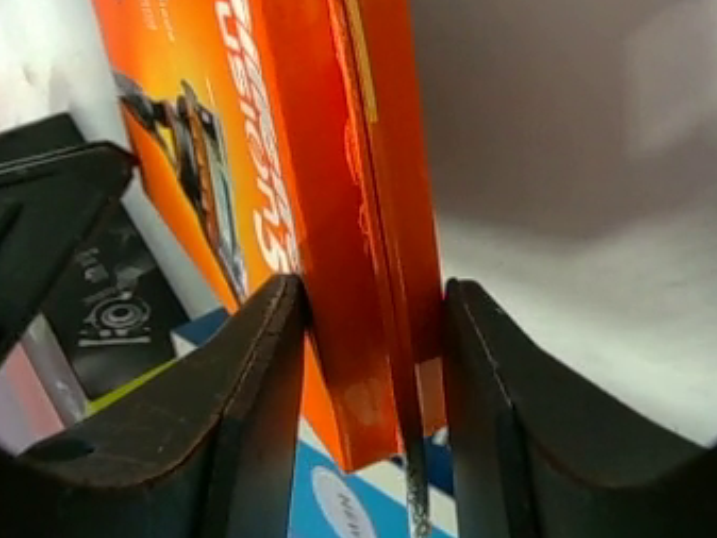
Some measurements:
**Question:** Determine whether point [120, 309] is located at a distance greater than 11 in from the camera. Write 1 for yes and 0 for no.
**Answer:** 1

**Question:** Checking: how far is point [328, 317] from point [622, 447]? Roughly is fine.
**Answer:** 3 in

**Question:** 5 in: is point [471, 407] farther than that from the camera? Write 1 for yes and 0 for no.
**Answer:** 0

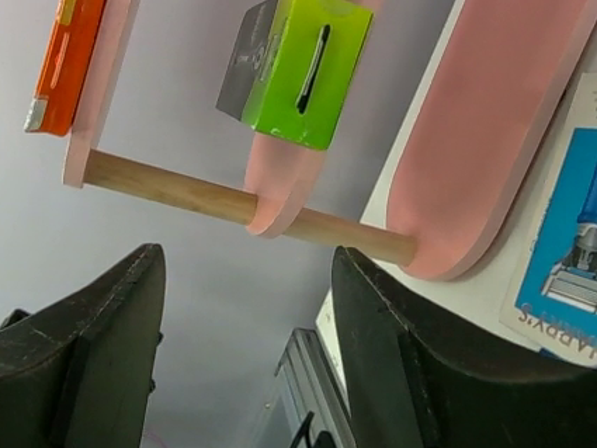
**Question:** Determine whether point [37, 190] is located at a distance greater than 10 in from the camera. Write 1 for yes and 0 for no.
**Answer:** 1

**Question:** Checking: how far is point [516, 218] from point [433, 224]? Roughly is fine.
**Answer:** 3 in

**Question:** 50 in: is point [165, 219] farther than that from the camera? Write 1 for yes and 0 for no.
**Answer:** 0

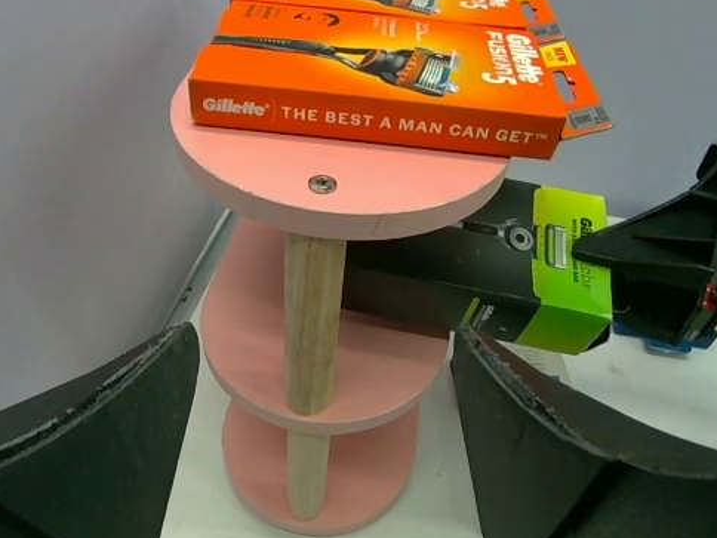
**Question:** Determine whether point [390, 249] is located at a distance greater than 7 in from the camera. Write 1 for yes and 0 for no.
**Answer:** 1

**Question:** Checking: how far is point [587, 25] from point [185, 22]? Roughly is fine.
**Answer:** 17 in

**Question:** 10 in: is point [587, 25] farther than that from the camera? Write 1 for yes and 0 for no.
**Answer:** 1

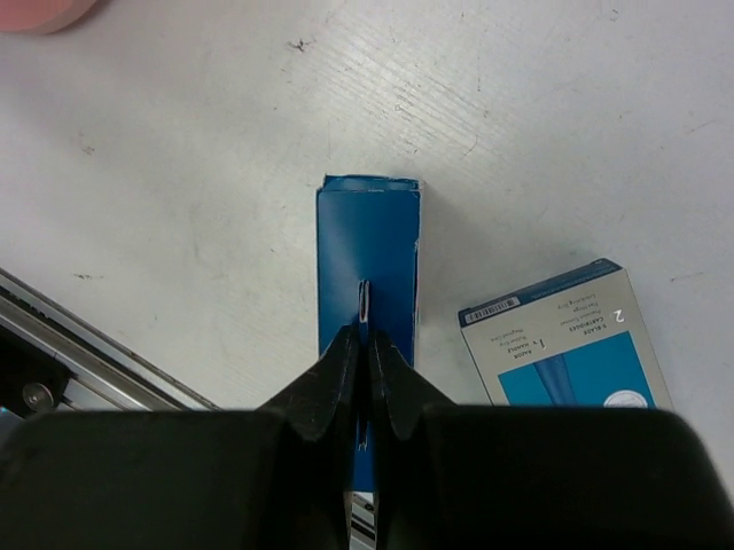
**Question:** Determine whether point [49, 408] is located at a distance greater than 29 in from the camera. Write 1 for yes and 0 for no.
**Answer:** 0

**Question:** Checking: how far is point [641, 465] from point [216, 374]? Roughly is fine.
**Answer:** 15 in

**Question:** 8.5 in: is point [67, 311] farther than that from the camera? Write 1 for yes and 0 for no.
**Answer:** 1

